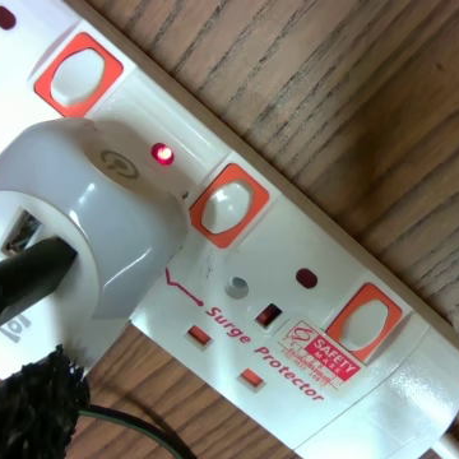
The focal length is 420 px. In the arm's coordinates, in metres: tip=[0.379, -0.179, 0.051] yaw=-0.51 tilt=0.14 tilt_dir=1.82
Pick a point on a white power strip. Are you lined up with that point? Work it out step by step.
White power strip: pixel (278, 310)
Spot straight below the gripper: (294, 311)
Error right in the picture ≈ -0.004 m
Error up in the picture ≈ 0.000 m
Picture right, in the arm's axes = (cos(yaw), sin(yaw)) = (cos(-0.51), sin(-0.51)) = (0.873, -0.488)
Picture up, in the arm's axes = (-sin(yaw), cos(yaw)) = (0.488, 0.873)
Move = error right × picture right + error up × picture up = -0.004 × (0.873, -0.488) + 0.000 × (0.488, 0.873) = (-0.003, 0.002) m
New position = tip + move = (0.379, -0.179) + (-0.003, 0.002) = (0.376, -0.177) m
Length of the move = √((-0.003)² + 0.002²) = 0.004 m
Lined up (within 0.02 m)? 0.004 < 0.02, so yes
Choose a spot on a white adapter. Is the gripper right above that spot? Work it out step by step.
White adapter: pixel (63, 189)
Spot straight below the gripper: (294, 311)
Error right in the picture ≈ -0.046 m
Error up in the picture ≈ 0.043 m
Picture right, in the arm's axes = (cos(yaw), sin(yaw)) = (cos(-0.51), sin(-0.51)) = (0.873, -0.488)
Picture up, in the arm's axes = (-sin(yaw), cos(yaw)) = (0.488, 0.873)
Move = error right × picture right + error up × picture up = -0.046 × (0.873, -0.488) + 0.043 × (0.488, 0.873) = (-0.019, 0.060) m
New position = tip + move = (0.379, -0.179) + (-0.019, 0.060) = (0.360, -0.119) m
Length of the move = √((-0.019)² + 0.060²) = 0.063 m
Lined up (within 0.02 m)? 0.063 ≥ 0.02, so no
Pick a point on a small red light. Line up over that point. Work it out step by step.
Small red light: pixel (162, 152)
Spot straight below the gripper: (294, 311)
Error right in the picture ≈ -0.038 m
Error up in the picture ≈ 0.045 m
Picture right, in the arm's axes = (cos(yaw), sin(yaw)) = (cos(-0.51), sin(-0.51)) = (0.873, -0.488)
Picture up, in the arm's axes = (-sin(yaw), cos(yaw)) = (0.488, 0.873)
Move = error right × picture right + error up × picture up = -0.038 × (0.873, -0.488) + 0.045 × (0.488, 0.873) = (-0.011, 0.058) m
New position = tip + move = (0.379, -0.179) + (-0.011, 0.058) = (0.368, -0.121) m
Length of the move = √((-0.011)² + 0.058²) = 0.059 m
Lined up to begin with (within 0.02 m)? 0.059 ≥ 0.02, so no
